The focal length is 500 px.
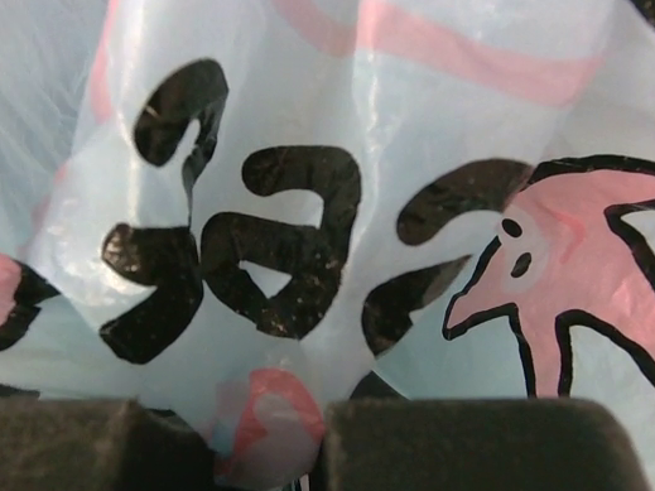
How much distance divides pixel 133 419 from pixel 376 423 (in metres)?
0.02

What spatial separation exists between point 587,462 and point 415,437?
0.01m

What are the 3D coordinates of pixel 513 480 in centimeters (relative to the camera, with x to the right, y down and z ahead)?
(1.1, 1.4, 3.0)

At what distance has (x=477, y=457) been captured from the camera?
3.1 centimetres

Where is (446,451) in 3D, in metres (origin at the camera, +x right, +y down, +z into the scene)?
(0.008, 0.013, 0.032)

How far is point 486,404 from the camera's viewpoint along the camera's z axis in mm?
34

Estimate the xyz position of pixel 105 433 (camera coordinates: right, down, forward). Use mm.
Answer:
(-15, 13, 34)

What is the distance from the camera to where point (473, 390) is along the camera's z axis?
16.4cm

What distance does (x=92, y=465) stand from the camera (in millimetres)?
32

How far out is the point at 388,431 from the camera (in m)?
0.03

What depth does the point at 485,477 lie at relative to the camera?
30 millimetres

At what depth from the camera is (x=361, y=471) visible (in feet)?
0.10

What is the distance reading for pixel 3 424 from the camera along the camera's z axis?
0.03 meters

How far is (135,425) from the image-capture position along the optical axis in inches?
1.47
